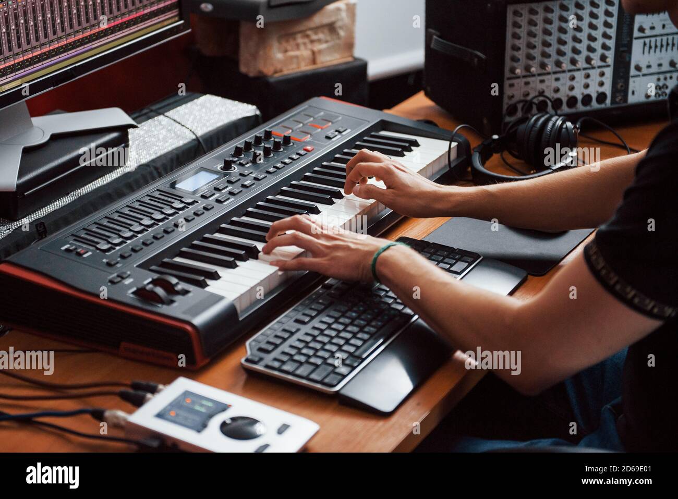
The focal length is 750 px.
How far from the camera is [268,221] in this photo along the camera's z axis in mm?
1216

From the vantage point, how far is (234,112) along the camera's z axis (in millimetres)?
1639

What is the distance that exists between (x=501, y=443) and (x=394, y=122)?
28.2 inches

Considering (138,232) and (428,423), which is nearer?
(428,423)

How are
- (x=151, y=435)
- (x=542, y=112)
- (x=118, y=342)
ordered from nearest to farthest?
(x=151, y=435), (x=118, y=342), (x=542, y=112)

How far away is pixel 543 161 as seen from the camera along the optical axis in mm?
1479

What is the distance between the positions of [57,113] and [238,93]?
1.56 feet

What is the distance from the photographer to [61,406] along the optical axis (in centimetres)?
95

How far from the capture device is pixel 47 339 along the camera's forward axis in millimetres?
1081

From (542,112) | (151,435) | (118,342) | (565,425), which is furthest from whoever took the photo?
(542,112)

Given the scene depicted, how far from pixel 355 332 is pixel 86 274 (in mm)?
382

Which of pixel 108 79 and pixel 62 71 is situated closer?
pixel 62 71

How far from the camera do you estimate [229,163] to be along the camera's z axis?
1332 mm

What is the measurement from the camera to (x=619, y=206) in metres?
0.87

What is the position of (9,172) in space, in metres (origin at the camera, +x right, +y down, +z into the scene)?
(-0.53, -0.12, 1.21)

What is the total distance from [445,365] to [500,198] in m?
0.40

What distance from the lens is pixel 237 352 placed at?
1030mm

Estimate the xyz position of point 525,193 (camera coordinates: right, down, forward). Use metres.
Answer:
(0.32, -0.10, 1.29)

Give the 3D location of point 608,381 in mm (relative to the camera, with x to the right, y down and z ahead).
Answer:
(458, 225, 1280)

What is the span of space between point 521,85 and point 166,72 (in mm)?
862

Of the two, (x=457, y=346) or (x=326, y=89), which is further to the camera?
(x=326, y=89)

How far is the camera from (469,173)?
5.02 feet

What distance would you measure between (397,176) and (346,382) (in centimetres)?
48
